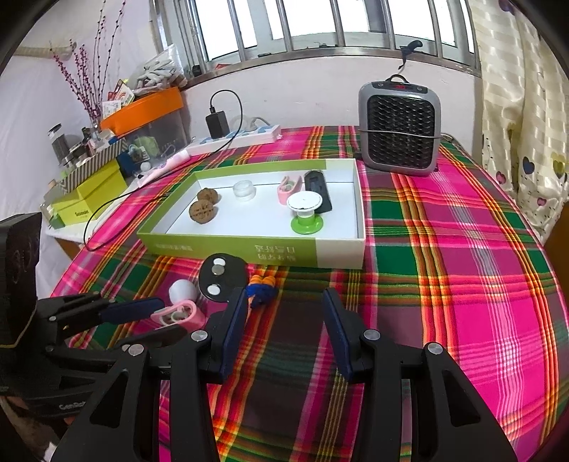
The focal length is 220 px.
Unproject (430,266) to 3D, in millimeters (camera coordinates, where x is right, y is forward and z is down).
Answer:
(131, 160, 24)

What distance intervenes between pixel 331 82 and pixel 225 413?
65.6 cm

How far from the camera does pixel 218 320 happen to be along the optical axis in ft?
0.292

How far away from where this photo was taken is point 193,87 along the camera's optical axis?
53.4 cm

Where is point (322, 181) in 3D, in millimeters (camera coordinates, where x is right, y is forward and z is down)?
(46, 246, -66)

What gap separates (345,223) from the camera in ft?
0.713

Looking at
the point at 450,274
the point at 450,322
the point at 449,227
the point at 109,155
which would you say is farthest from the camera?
the point at 109,155

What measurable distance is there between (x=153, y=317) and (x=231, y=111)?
626 mm

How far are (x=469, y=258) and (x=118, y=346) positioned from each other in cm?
29.4

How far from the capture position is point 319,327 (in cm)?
14.5

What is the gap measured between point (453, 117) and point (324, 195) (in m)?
0.553

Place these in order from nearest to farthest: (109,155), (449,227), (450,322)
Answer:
(450,322) < (449,227) < (109,155)

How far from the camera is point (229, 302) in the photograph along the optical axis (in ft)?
0.336

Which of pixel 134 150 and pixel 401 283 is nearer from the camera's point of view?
pixel 401 283

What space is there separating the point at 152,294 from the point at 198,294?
6.0cm

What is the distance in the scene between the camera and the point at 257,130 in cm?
47.6

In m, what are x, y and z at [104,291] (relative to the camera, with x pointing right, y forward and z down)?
(-0.231, 0.206, 0.068)

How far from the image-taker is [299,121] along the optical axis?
0.560m

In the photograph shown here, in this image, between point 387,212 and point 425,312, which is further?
point 387,212

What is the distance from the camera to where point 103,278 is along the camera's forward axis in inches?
8.87

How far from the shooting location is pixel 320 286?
0.556 ft

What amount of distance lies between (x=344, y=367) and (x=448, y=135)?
0.620 meters

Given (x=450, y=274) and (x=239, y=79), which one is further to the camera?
(x=239, y=79)
